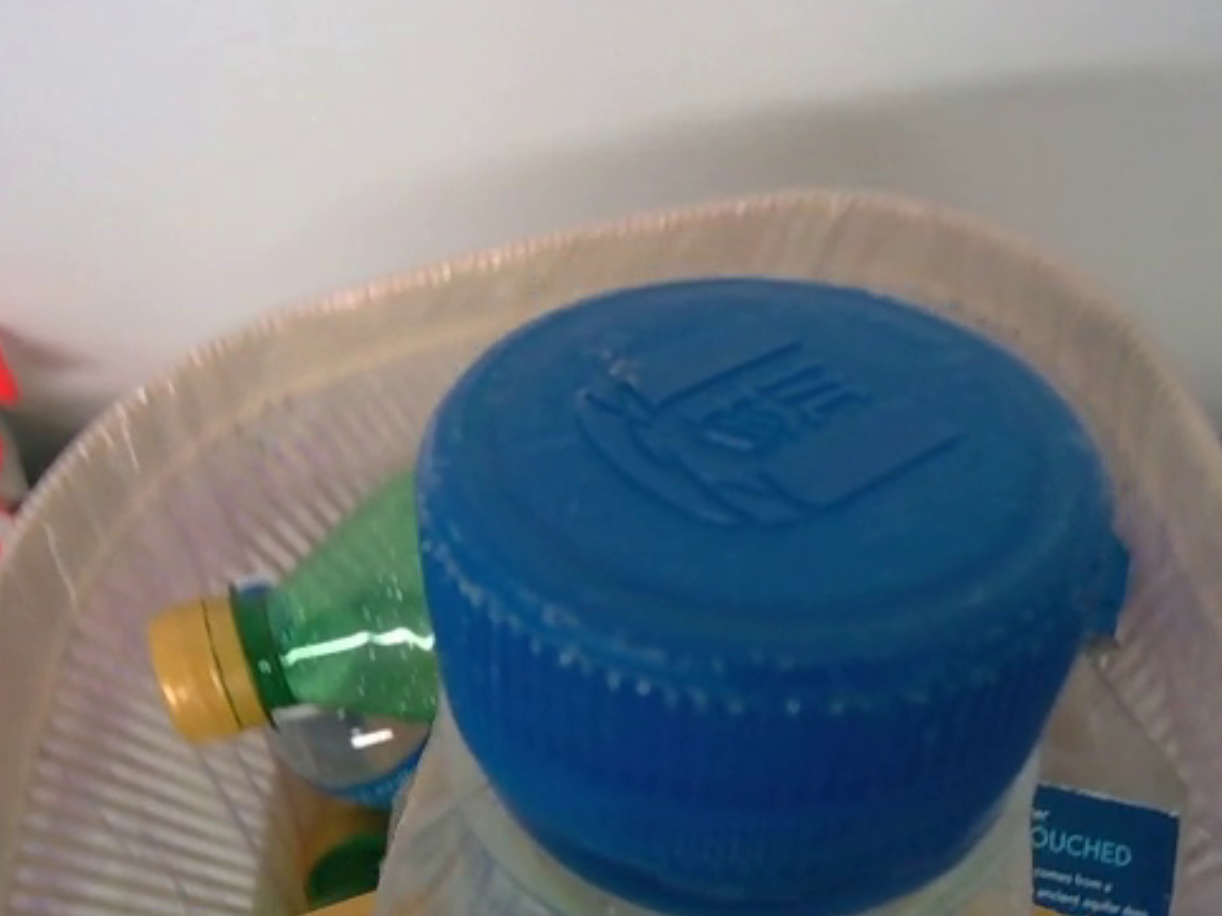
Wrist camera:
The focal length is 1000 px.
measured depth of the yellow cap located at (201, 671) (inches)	7.8
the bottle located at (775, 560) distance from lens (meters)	0.057
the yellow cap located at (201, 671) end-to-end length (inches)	1.1
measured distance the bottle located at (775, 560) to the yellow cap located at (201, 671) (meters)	0.175
